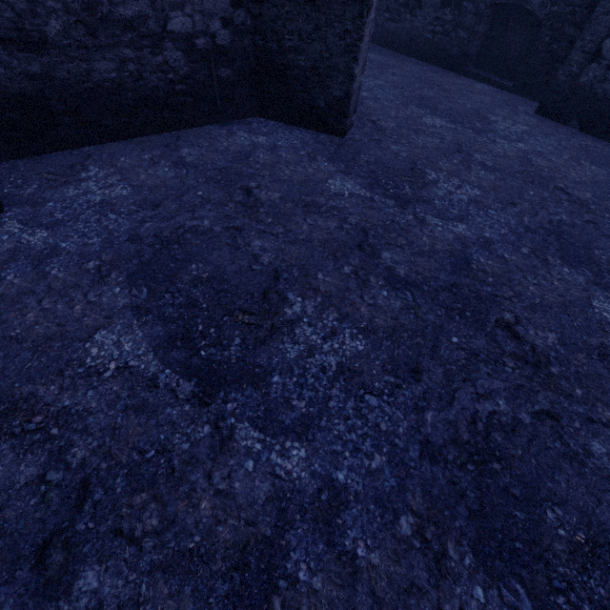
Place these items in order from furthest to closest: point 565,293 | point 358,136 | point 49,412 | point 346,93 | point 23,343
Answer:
point 358,136
point 346,93
point 565,293
point 23,343
point 49,412

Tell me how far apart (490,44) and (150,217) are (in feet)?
31.7

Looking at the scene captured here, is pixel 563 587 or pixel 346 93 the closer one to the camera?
pixel 563 587

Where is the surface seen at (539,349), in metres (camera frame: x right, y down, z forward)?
(2.10, 0.40, 2.72)

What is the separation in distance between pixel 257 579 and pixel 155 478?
81cm

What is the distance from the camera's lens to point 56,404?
2.10 metres

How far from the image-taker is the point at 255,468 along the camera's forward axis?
6.40 ft

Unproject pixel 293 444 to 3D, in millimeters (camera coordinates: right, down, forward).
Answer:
(-80, 942, 2057)

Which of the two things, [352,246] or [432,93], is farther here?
[432,93]

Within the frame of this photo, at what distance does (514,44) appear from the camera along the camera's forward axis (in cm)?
743

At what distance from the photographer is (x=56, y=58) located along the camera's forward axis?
3570 mm

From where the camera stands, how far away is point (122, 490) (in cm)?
182

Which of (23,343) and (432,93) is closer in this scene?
(23,343)

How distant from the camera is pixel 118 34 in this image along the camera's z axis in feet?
12.3

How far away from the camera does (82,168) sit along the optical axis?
395cm

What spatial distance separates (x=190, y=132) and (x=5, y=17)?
213 centimetres

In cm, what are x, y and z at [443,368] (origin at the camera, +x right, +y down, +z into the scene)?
(115, 52, 252)

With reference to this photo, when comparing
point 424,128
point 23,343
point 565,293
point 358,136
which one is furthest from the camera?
point 424,128

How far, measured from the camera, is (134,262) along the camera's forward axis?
2.98 metres

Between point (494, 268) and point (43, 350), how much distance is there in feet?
14.1

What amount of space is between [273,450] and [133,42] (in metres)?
5.06

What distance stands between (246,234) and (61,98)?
3035 mm

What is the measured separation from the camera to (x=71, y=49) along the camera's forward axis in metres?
3.59
